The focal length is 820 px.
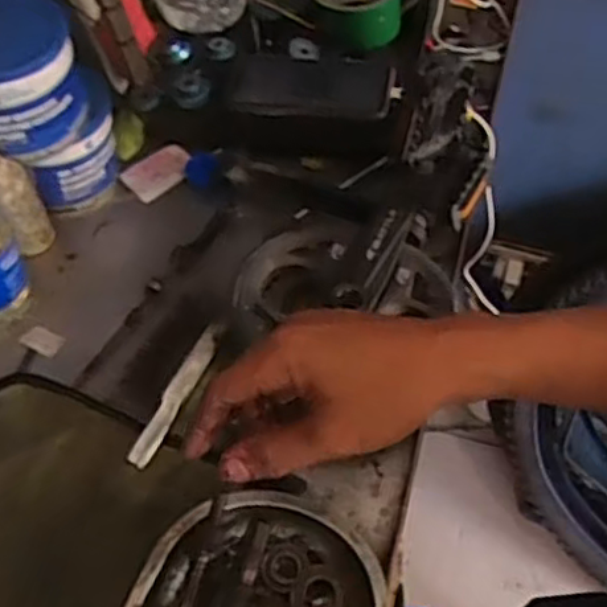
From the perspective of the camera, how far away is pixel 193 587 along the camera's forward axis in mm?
524

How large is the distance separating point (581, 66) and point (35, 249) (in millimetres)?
760

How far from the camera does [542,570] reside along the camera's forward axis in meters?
1.403

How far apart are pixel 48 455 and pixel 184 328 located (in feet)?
0.441

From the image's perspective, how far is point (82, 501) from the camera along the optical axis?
1.947 feet

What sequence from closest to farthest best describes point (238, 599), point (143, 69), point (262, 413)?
point (262, 413) < point (238, 599) < point (143, 69)

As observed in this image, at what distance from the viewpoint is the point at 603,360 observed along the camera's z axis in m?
0.417

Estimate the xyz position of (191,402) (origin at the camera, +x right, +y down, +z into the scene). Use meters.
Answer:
(-0.084, 0.074, 0.642)

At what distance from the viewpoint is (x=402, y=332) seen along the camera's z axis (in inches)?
16.68

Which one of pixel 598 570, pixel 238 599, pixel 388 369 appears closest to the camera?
pixel 388 369

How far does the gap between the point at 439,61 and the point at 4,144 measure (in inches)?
13.55

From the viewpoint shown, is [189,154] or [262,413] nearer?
[262,413]

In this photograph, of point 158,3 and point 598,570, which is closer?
point 158,3

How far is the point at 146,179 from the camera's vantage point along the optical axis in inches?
30.44

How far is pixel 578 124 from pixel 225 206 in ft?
2.073

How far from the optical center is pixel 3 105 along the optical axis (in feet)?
2.000

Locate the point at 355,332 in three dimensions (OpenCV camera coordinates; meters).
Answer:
(0.027, 0.014, 0.424)

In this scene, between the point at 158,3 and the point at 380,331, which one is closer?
the point at 380,331

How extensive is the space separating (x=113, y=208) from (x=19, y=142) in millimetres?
124

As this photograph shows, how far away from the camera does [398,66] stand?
2.467ft

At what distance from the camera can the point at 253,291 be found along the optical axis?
643mm

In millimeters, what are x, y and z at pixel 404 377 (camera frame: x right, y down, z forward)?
(51, 37, 415)

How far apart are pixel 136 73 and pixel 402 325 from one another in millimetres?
438
